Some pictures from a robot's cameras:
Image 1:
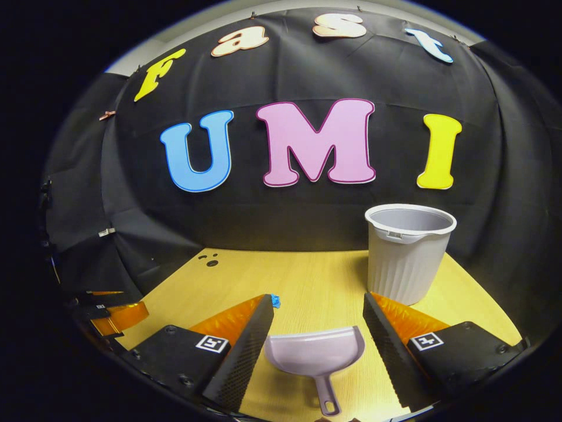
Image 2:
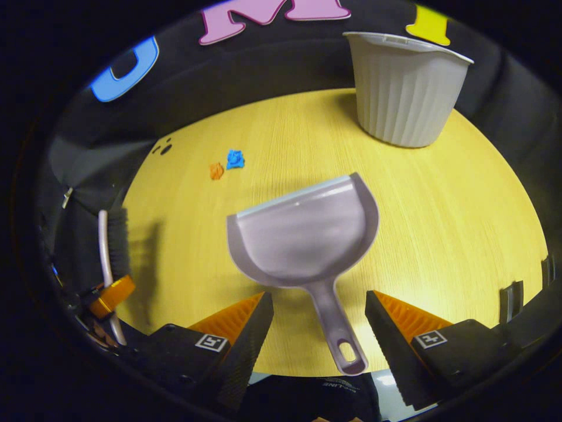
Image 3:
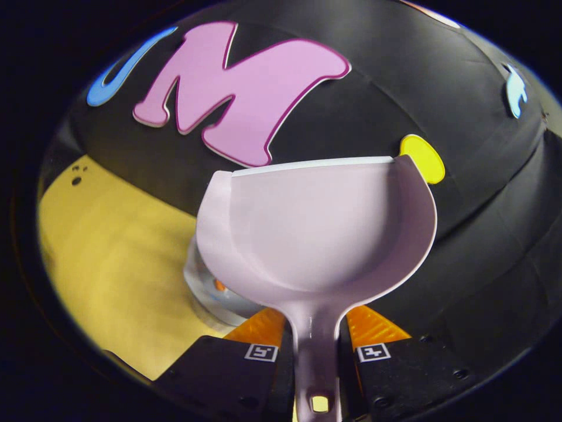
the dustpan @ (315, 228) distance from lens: 0.16 m
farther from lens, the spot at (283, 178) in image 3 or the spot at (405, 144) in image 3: the spot at (405, 144) in image 3
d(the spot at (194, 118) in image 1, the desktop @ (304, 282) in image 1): 0.75 m
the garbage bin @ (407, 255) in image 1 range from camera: 0.30 m
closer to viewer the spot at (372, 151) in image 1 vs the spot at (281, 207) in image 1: the spot at (372, 151) in image 1
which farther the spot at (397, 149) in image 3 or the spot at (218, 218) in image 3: the spot at (397, 149) in image 3
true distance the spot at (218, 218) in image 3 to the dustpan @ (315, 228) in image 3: 0.09 m
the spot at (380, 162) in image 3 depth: 0.16 m
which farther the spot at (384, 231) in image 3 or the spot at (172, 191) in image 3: the spot at (172, 191) in image 3
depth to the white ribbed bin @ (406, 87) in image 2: 0.16 m
